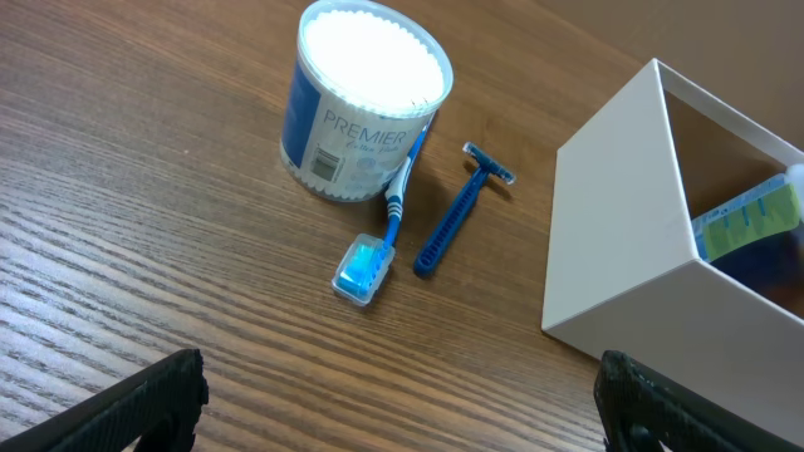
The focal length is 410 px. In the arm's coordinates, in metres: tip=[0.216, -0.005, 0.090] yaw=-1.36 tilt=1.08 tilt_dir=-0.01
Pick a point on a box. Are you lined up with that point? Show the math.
Box: pixel (668, 152)
Going straight down, the gripper lands at: (309, 428)
Gap right in the image ≈ 0.158 m
Gap up in the image ≈ 0.131 m
Image right, in the arm's axes = (cos(yaw), sin(yaw)) = (cos(-1.36), sin(-1.36)) = (0.209, -0.978)
Image up, in the arm's axes = (-sin(yaw), cos(yaw)) = (0.978, 0.209)
Move = gap right × image right + gap up × image up = 0.158 × (0.209, -0.978) + 0.131 × (0.978, 0.209) = (0.161, -0.127) m
Target = tip + move = (0.216, -0.005) + (0.161, -0.127) = (0.377, -0.132) m
Distance to move = √(0.161² + (-0.127)²) = 0.205 m
Lined up (within 0.02 m)? 0.205 ≥ 0.02, so no
